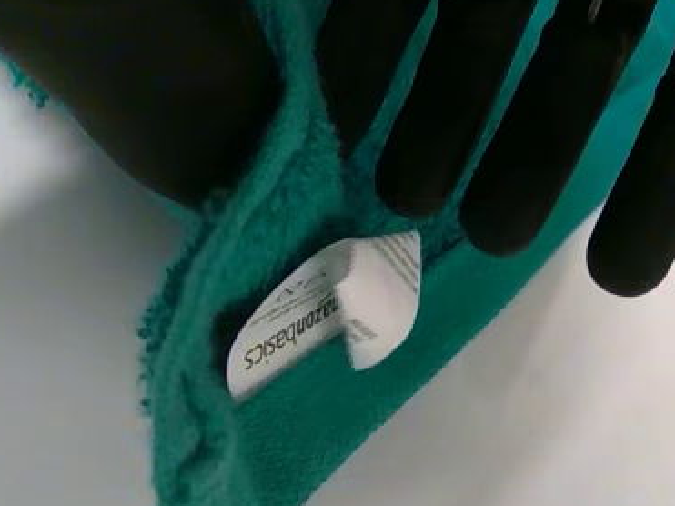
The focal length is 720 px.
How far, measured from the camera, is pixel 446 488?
16.9 cm

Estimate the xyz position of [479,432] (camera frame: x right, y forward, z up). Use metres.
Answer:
(0.035, 0.175, -0.045)

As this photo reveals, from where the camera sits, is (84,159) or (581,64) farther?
(84,159)

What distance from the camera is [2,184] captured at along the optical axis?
0.173 metres

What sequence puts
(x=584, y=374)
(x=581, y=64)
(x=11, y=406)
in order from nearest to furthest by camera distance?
1. (x=581, y=64)
2. (x=11, y=406)
3. (x=584, y=374)

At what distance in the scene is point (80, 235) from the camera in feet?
0.567

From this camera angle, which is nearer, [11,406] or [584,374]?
[11,406]

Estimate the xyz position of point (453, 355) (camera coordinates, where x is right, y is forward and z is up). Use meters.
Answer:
(0.030, 0.180, -0.026)

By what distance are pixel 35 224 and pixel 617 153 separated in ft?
0.519

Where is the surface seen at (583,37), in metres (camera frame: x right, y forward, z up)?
(0.042, 0.120, 0.037)

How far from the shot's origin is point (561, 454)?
178mm

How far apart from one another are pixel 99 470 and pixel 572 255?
133 mm

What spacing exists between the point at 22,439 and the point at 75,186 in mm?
59

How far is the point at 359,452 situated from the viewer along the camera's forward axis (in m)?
0.169

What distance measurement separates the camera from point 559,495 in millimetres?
174

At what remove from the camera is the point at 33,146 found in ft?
0.583

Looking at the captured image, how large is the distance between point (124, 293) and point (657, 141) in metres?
0.119

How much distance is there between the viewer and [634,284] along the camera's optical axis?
0.118 meters

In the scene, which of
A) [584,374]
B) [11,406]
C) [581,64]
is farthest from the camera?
[584,374]

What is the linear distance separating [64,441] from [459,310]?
0.095 meters

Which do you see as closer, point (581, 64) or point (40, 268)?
point (581, 64)

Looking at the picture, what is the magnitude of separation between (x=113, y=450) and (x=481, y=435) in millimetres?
86

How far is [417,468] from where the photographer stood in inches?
6.65
